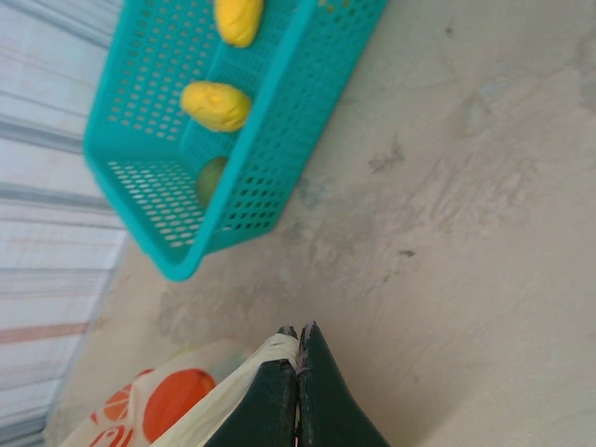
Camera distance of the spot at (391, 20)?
29.2 cm
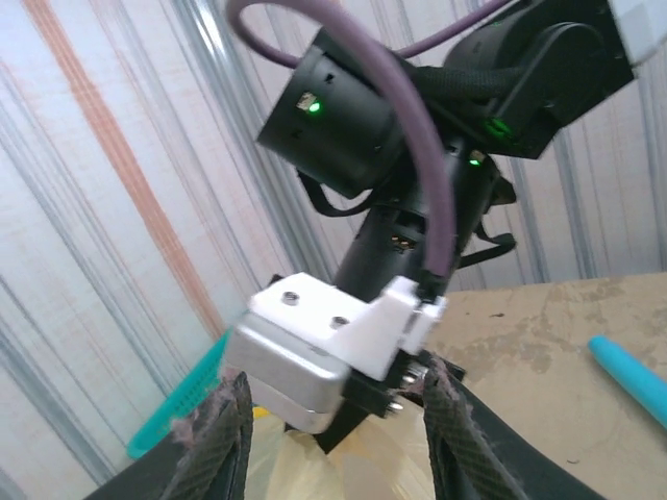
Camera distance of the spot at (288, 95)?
18.1 cm
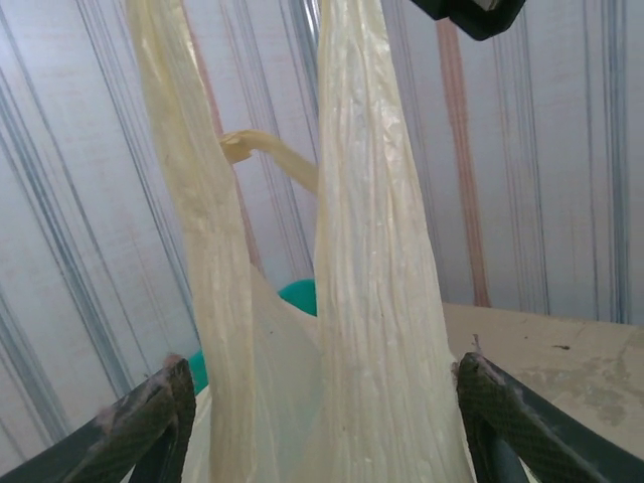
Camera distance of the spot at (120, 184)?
53.3 cm
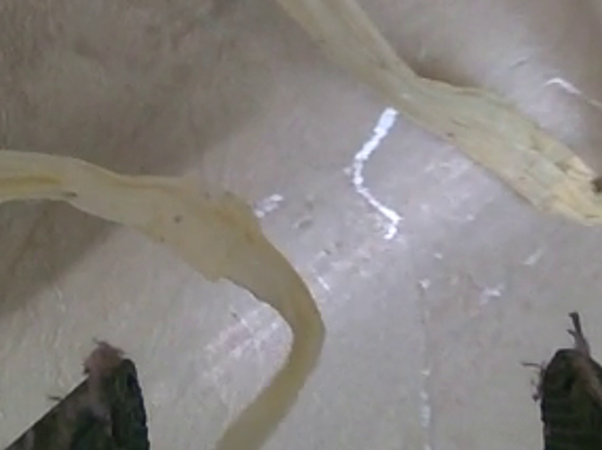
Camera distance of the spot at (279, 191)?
16.7 cm
